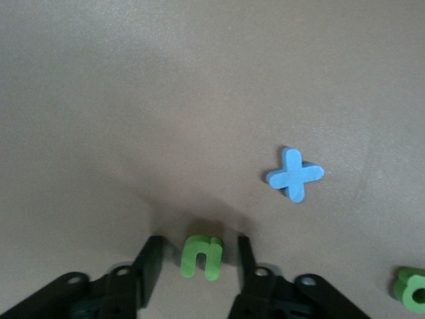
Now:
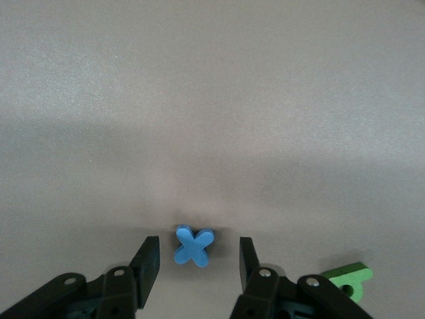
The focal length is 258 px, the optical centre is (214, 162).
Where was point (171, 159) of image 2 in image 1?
[320, 69]
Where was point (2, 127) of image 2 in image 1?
out of view
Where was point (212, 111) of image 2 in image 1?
[393, 34]
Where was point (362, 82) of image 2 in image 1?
out of view
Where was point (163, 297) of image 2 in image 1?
[232, 217]
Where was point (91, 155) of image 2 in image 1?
[236, 21]
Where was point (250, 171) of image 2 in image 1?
[394, 122]
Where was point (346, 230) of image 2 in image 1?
out of view
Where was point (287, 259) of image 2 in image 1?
[379, 235]
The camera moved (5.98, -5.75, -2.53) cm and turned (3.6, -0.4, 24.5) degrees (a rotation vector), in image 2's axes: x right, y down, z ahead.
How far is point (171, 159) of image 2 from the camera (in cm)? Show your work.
In image 1: (320, 69)
Lens distortion: small
With the camera's turn undone = (320, 69) rotated by (-3.6, 0.4, -24.5) degrees = (276, 51)
Parallax in y = 51 - 159 = -108 px
Pixels from centre = 51 - 162 = -111 px
Depth = (focal length · move down - pixels from centre · move ahead) / parallax = (258 · (-5.75) - (-111) · (-2.53)) / (-108) = (-1483.5 - 280.83) / (-108) = -1764.33 / (-108) = 16.3 cm
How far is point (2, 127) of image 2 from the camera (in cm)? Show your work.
In image 1: out of view, so can't triangulate
Depth ≈ 15.5 cm
